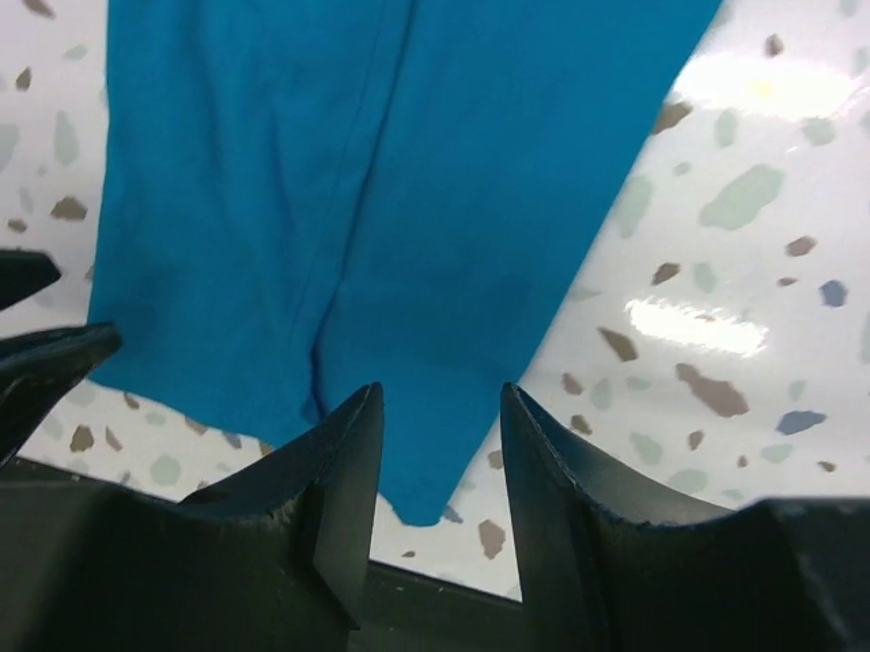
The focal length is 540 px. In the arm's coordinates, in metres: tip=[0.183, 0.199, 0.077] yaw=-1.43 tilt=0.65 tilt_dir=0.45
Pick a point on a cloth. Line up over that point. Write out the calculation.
Cloth: at (358, 193)
Going straight down, the gripper lands at: (480, 338)
Error right in the image ≈ -0.047 m
Error up in the image ≈ 0.055 m
Image right, in the arm's axes = (cos(yaw), sin(yaw)) = (cos(-1.43), sin(-1.43)) = (0.140, -0.990)
Image up, in the arm's axes = (-sin(yaw), cos(yaw)) = (0.990, 0.140)
Move = error right × image right + error up × image up = -0.047 × (0.140, -0.990) + 0.055 × (0.990, 0.140) = (0.048, 0.054) m
Goal = tip + move = (0.183, 0.199) + (0.048, 0.054) = (0.231, 0.253) m
Distance to move = √(0.048² + 0.054²) = 0.072 m
Lined up before the move (within 0.02 m)? 0.072 ≥ 0.02, so no
